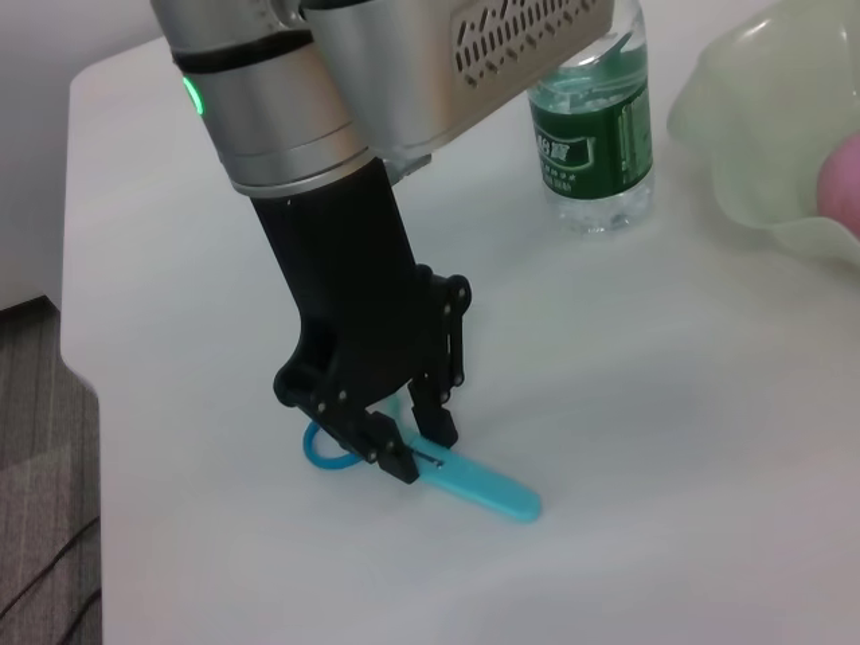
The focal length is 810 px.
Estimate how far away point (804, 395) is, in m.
0.35
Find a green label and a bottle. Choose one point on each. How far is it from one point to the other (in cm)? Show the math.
Green label: pixel (595, 153), depth ≈ 40.2 cm
Bottle: pixel (593, 104), depth ≈ 38.4 cm
Gap across the image ≈ 2.0 cm
Depth gap = 40.2 - 38.4 = 1.8 cm
Total distance = sqrt(gap across the image^2 + depth gap^2) = sqrt(2.0^2 + 1.8^2) = 2.7 cm
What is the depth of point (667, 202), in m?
0.45
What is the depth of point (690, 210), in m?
0.44
